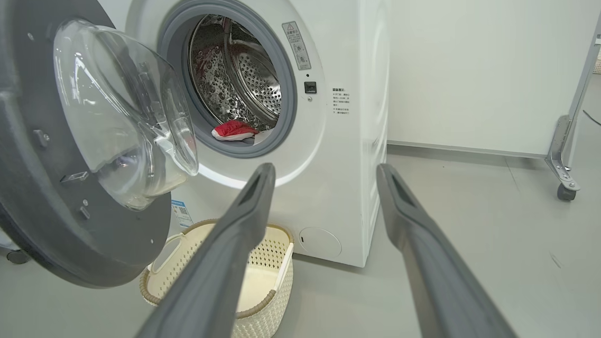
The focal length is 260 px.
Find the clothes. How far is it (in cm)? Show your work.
Pixel: (234, 130)
Endpoints: (212, 130), (257, 130)
Apparent size = 257 - 212 = 45 px
True size: about 10.3 cm
Depth = focal length * true size / apparent size = 260 * 10.3 / 45 = 59.5 cm
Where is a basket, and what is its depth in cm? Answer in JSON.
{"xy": [262, 274], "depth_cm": 64.5}
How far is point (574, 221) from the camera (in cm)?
69.7
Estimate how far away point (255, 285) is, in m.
0.621
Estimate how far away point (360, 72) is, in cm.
39.5
